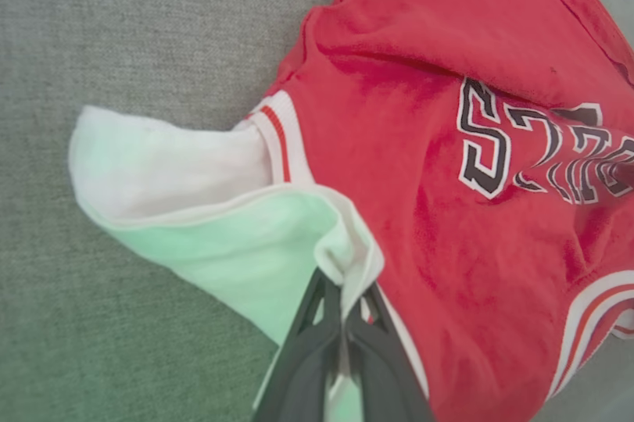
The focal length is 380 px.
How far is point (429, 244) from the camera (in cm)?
16.2
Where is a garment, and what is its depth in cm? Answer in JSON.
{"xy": [462, 159], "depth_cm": 17.4}
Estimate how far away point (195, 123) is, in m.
0.13
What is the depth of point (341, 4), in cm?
15.5
